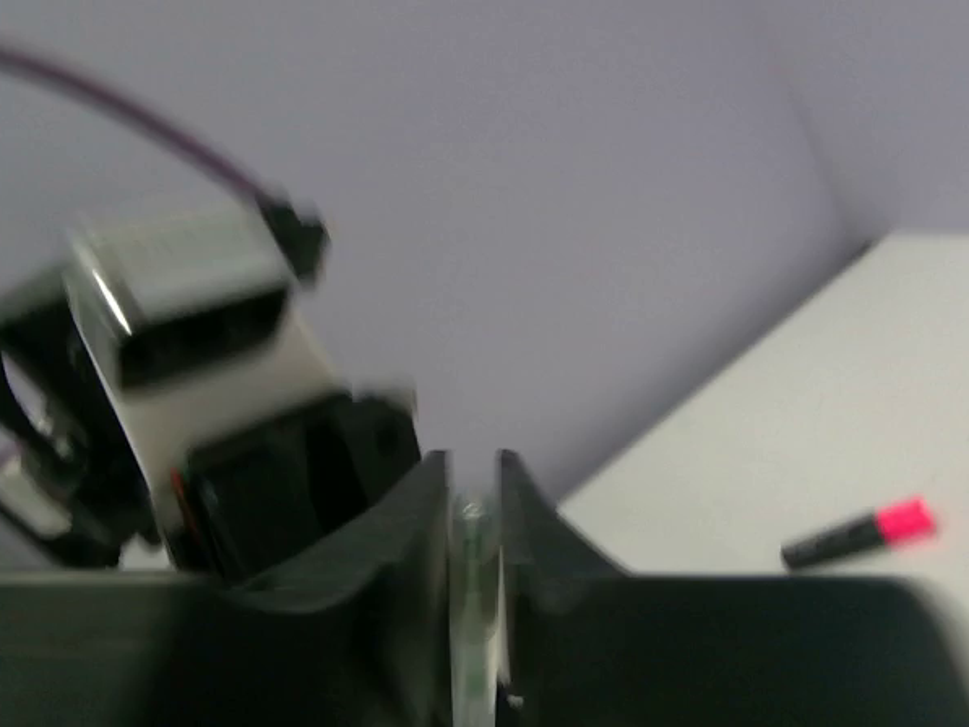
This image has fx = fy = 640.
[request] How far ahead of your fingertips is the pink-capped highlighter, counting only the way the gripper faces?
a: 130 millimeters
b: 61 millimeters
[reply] a
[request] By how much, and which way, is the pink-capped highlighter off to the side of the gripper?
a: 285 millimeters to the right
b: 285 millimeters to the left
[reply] a
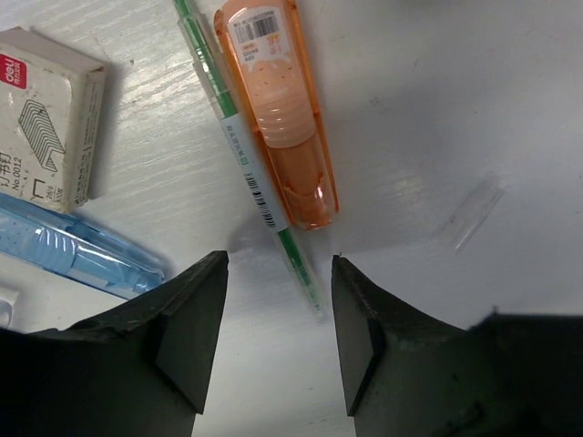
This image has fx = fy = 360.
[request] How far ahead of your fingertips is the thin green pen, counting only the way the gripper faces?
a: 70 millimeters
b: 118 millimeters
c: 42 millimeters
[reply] c
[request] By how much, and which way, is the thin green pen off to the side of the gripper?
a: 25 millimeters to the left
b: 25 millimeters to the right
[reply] a
